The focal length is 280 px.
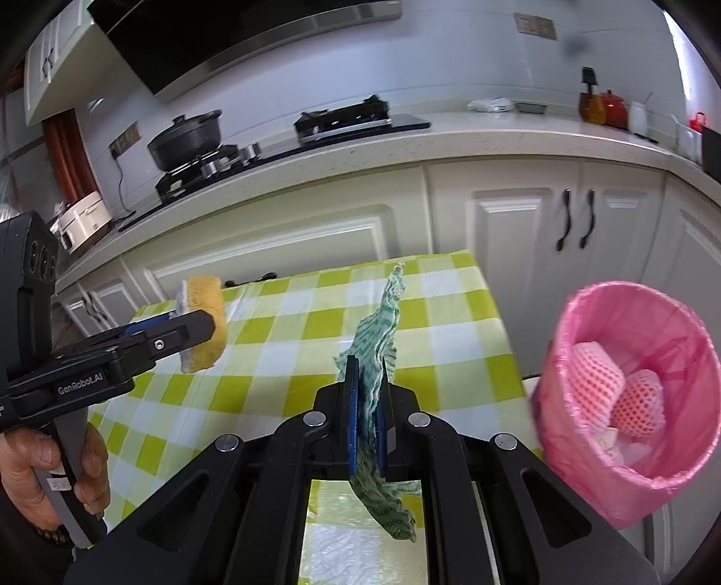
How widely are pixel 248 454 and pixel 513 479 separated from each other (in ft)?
0.24

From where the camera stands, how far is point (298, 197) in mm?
426

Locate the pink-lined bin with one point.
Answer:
(627, 396)

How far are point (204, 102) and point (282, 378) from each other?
1.08 m

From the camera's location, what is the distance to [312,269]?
1.718 ft

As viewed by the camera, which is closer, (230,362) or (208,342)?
(208,342)

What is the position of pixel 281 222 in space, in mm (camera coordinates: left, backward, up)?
(142, -462, 133)

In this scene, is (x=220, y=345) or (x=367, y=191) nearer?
(x=220, y=345)

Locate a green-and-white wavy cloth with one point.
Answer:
(381, 333)

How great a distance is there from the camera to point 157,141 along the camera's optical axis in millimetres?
506

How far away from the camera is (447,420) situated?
0.24m

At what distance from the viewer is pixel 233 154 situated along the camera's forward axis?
694 millimetres

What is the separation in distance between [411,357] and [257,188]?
337 mm

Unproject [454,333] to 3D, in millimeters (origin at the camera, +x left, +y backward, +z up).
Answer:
(-111, -322, -43)

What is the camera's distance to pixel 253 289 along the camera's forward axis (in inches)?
19.78

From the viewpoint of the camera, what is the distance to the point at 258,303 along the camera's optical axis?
460mm

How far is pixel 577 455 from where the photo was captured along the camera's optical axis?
0.13 meters

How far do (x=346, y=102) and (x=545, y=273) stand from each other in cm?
80.0

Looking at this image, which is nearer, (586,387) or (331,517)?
(331,517)
